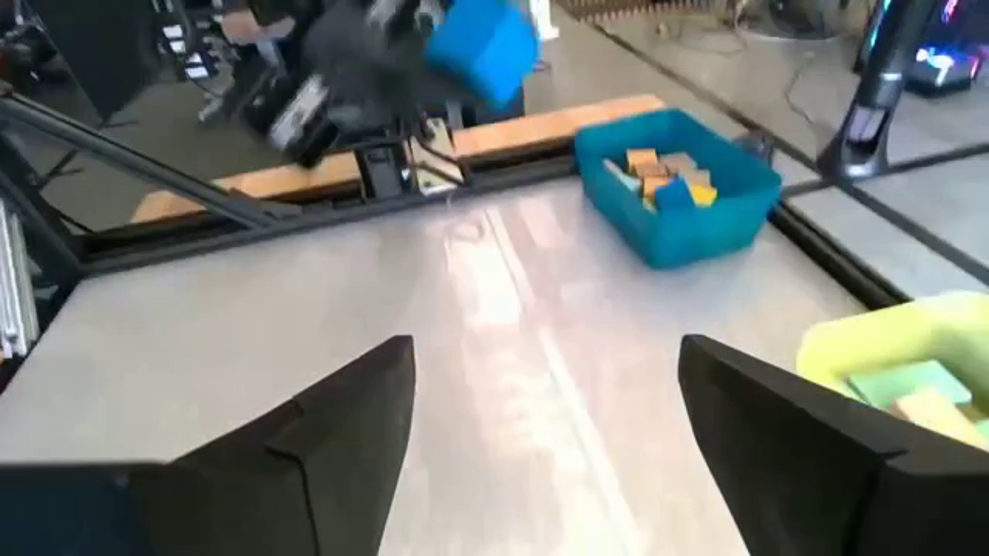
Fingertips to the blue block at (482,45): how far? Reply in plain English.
About 14.8 centimetres straight-line.
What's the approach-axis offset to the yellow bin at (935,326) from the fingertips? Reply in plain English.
About 19.0 centimetres along the axis.
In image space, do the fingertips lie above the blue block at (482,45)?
No.
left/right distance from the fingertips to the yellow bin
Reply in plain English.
Maybe 27.2 centimetres to the right.
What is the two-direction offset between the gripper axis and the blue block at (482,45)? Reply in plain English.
The gripper should go 1.4 centimetres to the left and 7.2 centimetres up.
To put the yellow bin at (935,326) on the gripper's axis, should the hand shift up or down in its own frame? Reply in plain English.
To aim directly at the yellow bin at (935,326), the end effector must shift, in its own frame, down.
